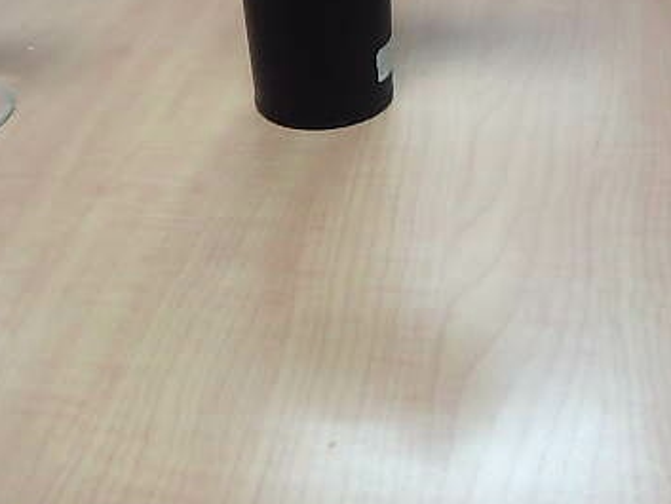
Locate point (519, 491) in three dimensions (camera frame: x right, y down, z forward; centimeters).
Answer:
(4.8, 6.2, 22.7)

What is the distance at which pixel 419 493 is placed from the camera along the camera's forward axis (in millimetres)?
228

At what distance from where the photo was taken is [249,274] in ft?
1.02

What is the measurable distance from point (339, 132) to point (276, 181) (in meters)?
0.05

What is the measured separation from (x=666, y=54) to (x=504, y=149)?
4.53 inches

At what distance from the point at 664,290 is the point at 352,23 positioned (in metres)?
0.17

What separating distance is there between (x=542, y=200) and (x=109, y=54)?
26.7 centimetres

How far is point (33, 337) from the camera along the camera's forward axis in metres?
0.29

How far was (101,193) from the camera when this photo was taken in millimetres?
362

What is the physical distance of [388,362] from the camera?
26.9 cm

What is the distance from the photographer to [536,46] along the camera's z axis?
443 millimetres

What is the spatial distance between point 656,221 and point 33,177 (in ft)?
0.84

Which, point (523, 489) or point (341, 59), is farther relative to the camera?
point (341, 59)

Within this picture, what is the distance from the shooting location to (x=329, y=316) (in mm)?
289

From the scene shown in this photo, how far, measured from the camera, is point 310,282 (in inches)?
11.94

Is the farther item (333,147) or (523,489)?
(333,147)

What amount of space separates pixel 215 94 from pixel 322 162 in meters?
0.09

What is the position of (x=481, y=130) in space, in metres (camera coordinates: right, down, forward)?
(0.063, -0.052, 0.380)

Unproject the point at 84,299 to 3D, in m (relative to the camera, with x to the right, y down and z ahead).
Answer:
(-0.090, 0.017, 0.304)

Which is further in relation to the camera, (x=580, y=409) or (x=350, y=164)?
(x=350, y=164)

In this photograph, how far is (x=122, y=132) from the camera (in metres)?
0.40
